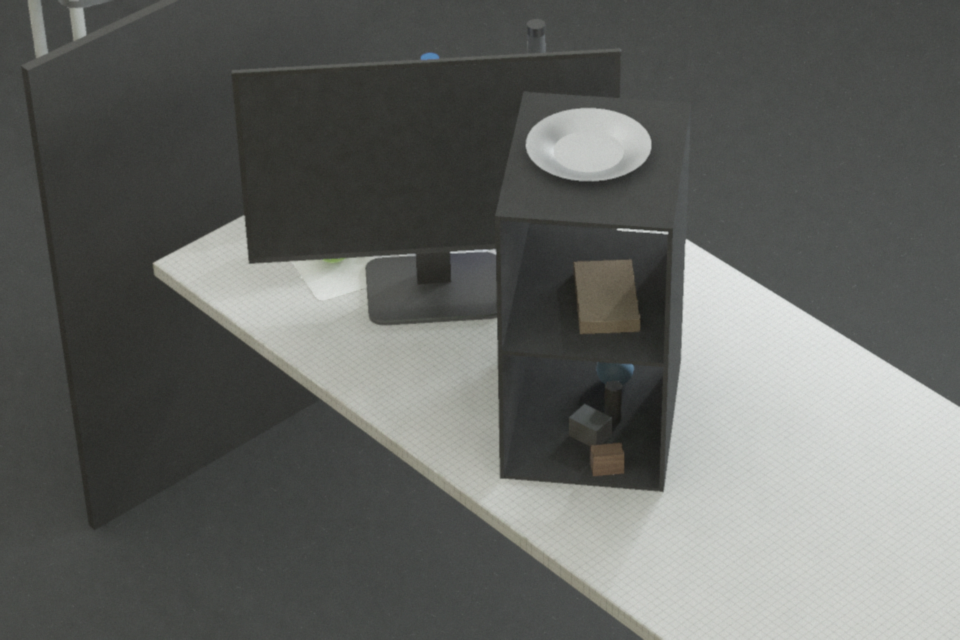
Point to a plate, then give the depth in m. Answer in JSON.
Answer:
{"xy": [588, 144], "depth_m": 3.867}

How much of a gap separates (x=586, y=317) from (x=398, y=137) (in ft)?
1.603

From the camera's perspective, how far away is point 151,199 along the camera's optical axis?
4.835 m

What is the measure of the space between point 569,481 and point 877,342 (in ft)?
5.453

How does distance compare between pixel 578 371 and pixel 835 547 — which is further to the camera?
pixel 578 371

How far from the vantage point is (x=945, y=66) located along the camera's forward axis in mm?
6319

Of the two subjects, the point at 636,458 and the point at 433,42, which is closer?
the point at 636,458

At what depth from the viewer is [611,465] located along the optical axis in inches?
158.75

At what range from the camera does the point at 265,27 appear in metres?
4.829

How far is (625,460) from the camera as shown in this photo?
4.069 metres

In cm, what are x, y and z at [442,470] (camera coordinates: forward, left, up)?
(406.9, 5.6, -22.5)

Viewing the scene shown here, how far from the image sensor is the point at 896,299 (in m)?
5.650

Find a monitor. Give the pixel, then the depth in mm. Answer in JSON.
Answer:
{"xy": [395, 168], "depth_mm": 4241}

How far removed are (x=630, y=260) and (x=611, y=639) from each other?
1.106 m

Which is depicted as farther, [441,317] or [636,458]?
[441,317]

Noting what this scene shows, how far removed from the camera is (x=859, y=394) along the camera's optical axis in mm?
4188

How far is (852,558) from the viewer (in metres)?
3.908

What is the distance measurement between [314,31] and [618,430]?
1.172m

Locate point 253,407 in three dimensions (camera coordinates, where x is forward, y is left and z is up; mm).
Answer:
(5301, 442, -171)
